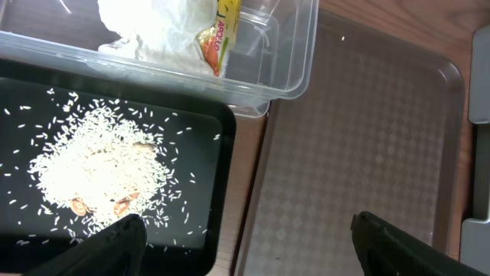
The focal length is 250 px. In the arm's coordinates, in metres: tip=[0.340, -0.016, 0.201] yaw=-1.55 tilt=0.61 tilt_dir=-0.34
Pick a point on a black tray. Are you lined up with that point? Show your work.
Black tray: at (26, 80)
Where the gripper would land, going straight down: (203, 185)
Error right in the image ≈ -0.192 m
Error up in the image ≈ 0.112 m
Image right, in the arm's axes = (cos(yaw), sin(yaw)) = (cos(-1.55), sin(-1.55)) = (0.021, -1.000)
Image up, in the arm's axes = (-sin(yaw), cos(yaw)) = (1.000, 0.021)
Move = error right × image right + error up × image up = -0.192 × (0.021, -1.000) + 0.112 × (1.000, 0.021) = (0.108, 0.194) m
Target = tip + move = (0.340, -0.016) + (0.108, 0.194) = (0.448, 0.178) m
Distance to move = √(0.108² + 0.194²) = 0.222 m
Lined up (within 0.02 m)? 0.222 ≥ 0.02, so no
